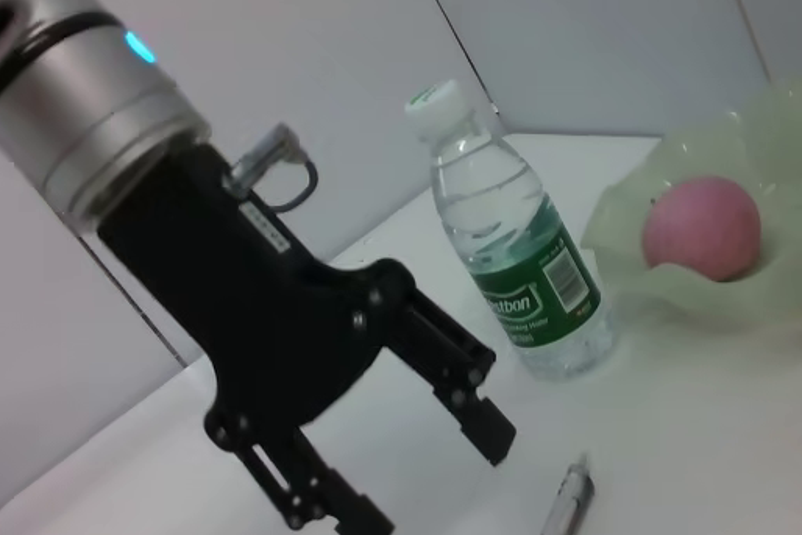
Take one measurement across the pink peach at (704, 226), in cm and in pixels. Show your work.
Actual span ≈ 6.2 cm
Edges: (648, 214), (759, 238)
Span in pixels = √((759 - 648)² + (238 - 214)²) = 114 px
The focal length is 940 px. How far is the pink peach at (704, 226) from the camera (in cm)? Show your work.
Depth = focal length × actual span / span in pixels = 940 × 6.2 / 114 = 51.1 cm
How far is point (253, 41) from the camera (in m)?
0.85
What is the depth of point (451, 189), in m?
0.49
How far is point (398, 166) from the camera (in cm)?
95.4
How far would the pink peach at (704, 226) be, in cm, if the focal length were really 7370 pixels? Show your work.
Depth = focal length × actual span / span in pixels = 7370 × 6.2 / 114 = 400.8 cm
